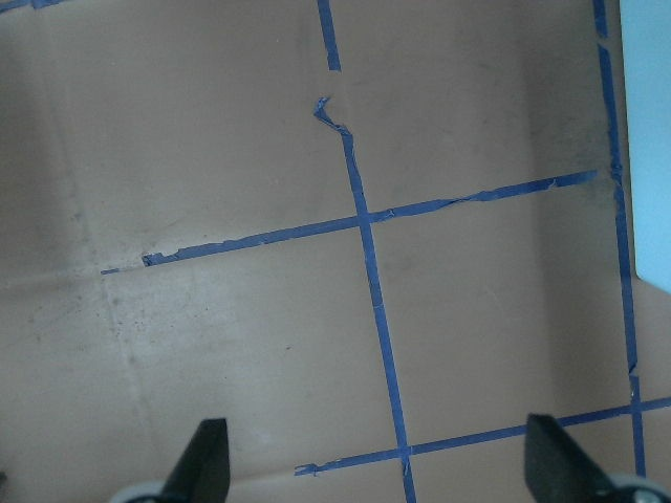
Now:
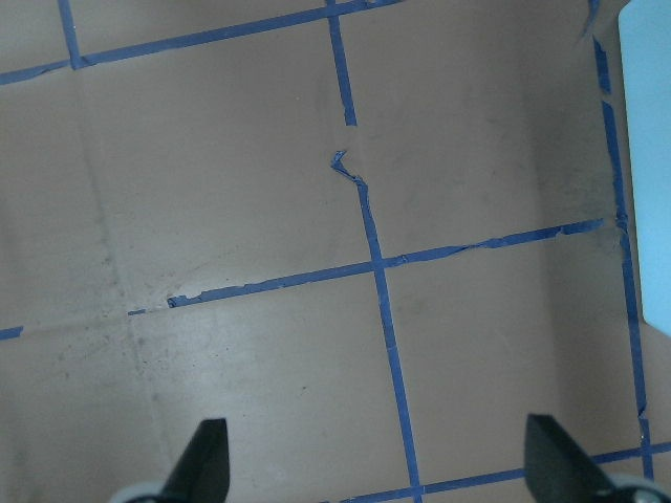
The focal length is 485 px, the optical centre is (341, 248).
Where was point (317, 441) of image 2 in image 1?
[301, 403]
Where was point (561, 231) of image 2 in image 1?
[554, 183]
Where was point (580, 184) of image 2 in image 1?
[574, 134]
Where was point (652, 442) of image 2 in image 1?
[642, 399]
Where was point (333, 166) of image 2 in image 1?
[316, 114]
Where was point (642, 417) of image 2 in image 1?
[632, 374]
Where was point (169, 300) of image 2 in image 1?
[144, 258]
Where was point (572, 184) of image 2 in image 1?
[566, 134]
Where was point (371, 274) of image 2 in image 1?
[357, 229]
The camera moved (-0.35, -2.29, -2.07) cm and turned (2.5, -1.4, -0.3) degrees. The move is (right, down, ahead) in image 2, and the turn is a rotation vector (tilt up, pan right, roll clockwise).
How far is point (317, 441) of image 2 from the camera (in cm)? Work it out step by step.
Same point in image 1: (301, 403)
Lens distortion: small
Corrected for the turn = (301, 403) rotated by (-2.5, 1.4, 0.3) degrees = (312, 426)
Disparity in y = 426 - 441 = -15 px
Pixels from centre = 426 - 248 = 178 px
Depth = (focal length × move down - pixels from centre × move ahead) / disparity = (485 × (-2.29) - 178 × (-2.07)) / (-15) = (-1110.65 - (-368.46)) / (-15) = -742.19 / (-15) = 49.5 cm
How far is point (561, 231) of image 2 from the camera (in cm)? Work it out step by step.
Same point in image 1: (554, 183)
Lens distortion: small
Corrected for the turn = (554, 183) rotated by (-2.5, 1.4, 0.3) degrees = (568, 205)
Disparity in y = 205 - 231 = -26 px
Pixels from centre = 205 - 248 = -43 px
Depth = (focal length × move down - pixels from centre × move ahead) / disparity = (485 × (-2.29) - (-43) × (-2.07)) / (-26) = (-1110.65 - 89.01) / (-26) = -1199.66 / (-26) = 46.1 cm
